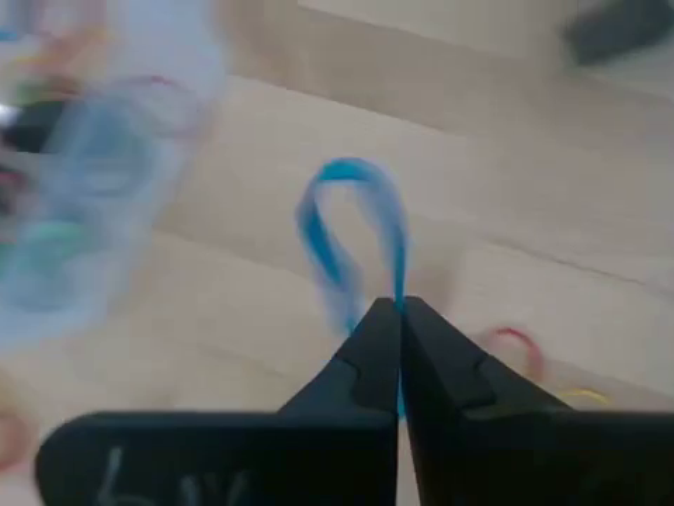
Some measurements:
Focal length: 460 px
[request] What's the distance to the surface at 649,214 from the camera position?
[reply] 21.3 cm
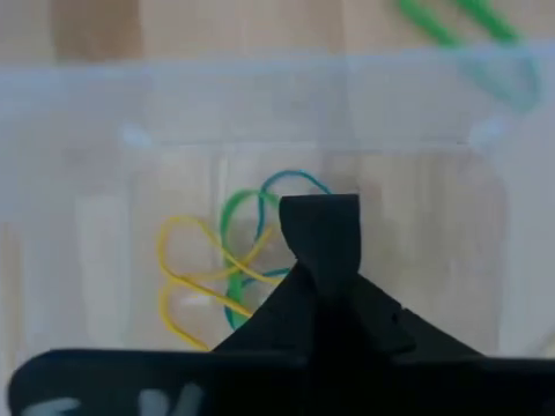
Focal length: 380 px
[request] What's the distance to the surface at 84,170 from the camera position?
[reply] 17.6 cm
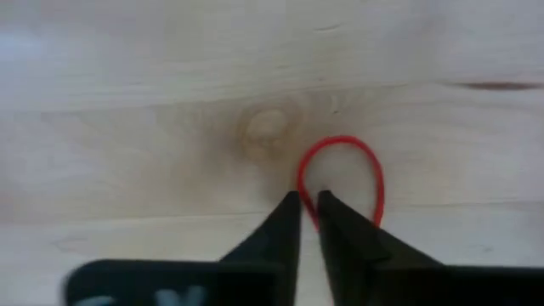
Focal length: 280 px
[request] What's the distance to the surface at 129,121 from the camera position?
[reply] 9.7 cm
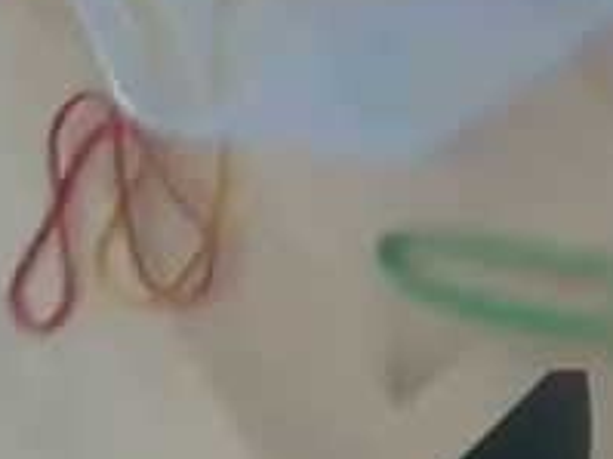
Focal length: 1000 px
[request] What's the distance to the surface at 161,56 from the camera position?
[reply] 33.7 cm
